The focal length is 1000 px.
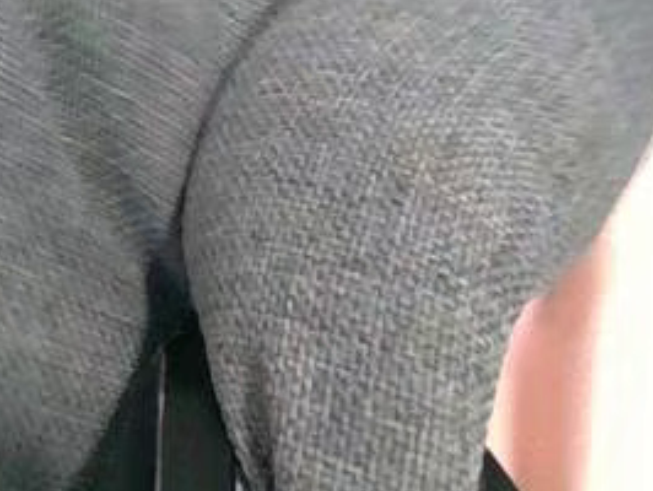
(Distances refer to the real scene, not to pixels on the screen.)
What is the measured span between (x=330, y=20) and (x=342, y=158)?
0.02 m

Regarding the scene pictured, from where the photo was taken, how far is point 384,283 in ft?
0.25

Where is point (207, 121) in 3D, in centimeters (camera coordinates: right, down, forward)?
(-1.1, -1.2, 9.3)

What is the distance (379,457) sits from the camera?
0.07m

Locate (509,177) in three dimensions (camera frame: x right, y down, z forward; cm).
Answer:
(1.5, -0.6, 8.4)

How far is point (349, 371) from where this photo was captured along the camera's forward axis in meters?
0.07

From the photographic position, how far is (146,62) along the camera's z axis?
0.09 m

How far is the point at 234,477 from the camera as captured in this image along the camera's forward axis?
0.07 m

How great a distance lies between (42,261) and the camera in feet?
0.28

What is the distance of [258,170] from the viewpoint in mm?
83

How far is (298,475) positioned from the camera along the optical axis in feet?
0.23

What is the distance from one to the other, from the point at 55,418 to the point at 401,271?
32 millimetres

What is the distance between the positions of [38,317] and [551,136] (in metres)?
0.05

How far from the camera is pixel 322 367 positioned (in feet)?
0.24

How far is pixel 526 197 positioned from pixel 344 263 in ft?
0.06

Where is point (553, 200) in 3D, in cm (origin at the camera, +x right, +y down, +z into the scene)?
(1.9, -0.4, 8.8)
